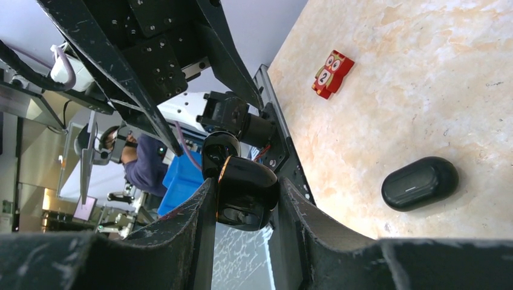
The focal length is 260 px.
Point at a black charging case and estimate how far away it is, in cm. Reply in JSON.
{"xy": [423, 182], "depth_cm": 22.0}
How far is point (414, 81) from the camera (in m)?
0.29
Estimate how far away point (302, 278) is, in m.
0.07
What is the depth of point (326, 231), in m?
0.08
